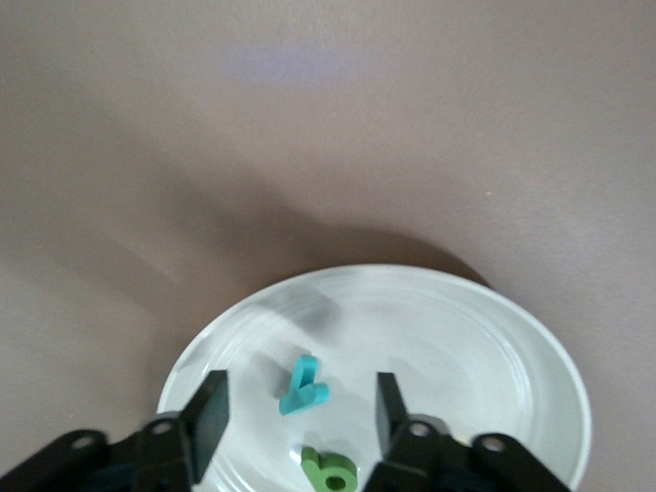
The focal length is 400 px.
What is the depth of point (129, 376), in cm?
20.0
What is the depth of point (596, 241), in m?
0.17
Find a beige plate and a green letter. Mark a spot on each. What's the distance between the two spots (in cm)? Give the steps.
Beige plate: pixel (514, 328), depth ≈ 16.8 cm
Green letter: pixel (329, 470), depth ≈ 20.7 cm
Gap in the image plane ≈ 11.4 cm
Depth gap = 20.7 - 16.8 = 3.9 cm
Distance = sqrt(gap in the image plane^2 + depth gap^2) = sqrt(11.4^2 + 3.9^2) = 12.0 cm
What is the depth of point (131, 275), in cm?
18.1
